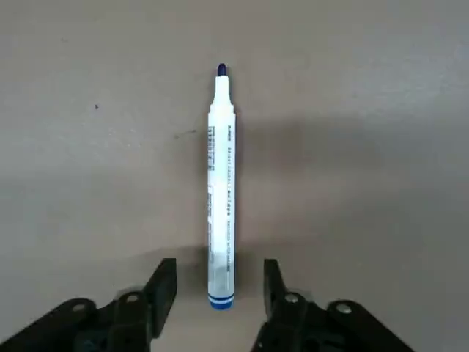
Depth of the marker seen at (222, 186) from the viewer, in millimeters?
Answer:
154 mm
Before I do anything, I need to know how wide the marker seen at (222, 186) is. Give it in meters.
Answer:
0.015 m
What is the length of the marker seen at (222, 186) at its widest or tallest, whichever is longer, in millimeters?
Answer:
138 mm
